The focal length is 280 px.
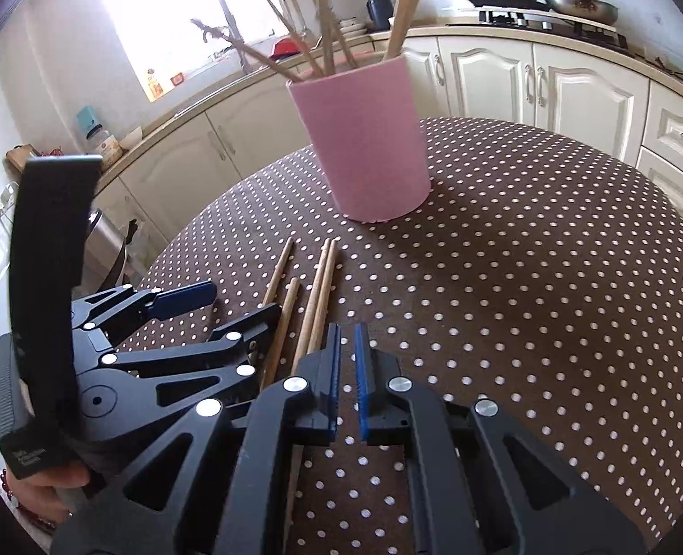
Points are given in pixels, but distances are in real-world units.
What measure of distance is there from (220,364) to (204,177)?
112.4cm

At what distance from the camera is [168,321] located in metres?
0.203

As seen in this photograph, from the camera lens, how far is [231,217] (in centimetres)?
27.1

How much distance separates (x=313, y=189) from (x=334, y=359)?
19.5cm

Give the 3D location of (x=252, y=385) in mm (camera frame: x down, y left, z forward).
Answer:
(40, 33, 93)

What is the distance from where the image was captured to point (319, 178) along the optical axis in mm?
263

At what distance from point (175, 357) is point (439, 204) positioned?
19.0 cm

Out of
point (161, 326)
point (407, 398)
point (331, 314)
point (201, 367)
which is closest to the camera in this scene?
point (407, 398)

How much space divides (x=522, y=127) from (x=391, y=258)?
0.791 feet

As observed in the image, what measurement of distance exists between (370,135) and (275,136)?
1.107 metres

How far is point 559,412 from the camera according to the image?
8.7cm

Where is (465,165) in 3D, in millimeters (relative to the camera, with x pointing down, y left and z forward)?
(-99, -110, 214)

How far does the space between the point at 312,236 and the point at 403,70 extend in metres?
0.135

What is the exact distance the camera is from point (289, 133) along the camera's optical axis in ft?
3.581

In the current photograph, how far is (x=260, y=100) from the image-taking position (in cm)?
93.3

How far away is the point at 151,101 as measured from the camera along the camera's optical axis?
103.2 centimetres

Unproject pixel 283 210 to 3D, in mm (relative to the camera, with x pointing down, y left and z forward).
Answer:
(-61, 53, 246)

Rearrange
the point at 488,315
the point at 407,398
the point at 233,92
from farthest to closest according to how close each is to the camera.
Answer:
the point at 233,92
the point at 488,315
the point at 407,398

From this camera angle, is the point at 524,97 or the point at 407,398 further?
the point at 524,97

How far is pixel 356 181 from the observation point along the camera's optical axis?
175 mm

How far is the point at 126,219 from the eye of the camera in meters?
0.882

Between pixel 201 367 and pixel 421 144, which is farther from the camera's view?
pixel 421 144
